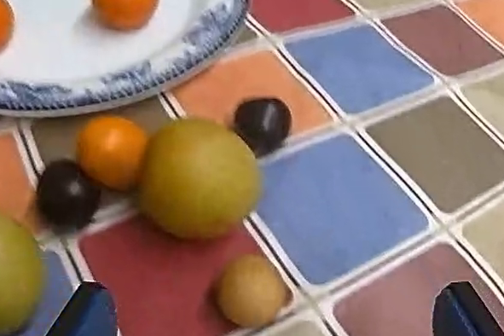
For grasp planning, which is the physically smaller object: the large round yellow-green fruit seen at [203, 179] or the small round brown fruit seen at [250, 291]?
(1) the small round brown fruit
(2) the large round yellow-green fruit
(1) the small round brown fruit
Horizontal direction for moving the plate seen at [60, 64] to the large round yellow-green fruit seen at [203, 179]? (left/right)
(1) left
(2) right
(2) right
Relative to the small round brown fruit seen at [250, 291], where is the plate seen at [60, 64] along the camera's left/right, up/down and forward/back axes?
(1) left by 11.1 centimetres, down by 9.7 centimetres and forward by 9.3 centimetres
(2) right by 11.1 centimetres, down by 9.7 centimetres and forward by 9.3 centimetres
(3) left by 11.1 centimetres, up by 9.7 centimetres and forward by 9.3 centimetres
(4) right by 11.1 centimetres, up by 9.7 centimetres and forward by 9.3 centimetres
(3) left by 11.1 centimetres, up by 9.7 centimetres and forward by 9.3 centimetres
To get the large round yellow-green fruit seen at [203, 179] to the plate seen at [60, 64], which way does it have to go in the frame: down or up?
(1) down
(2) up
(2) up
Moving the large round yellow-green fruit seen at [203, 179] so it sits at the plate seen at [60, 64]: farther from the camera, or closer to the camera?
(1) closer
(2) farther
(2) farther
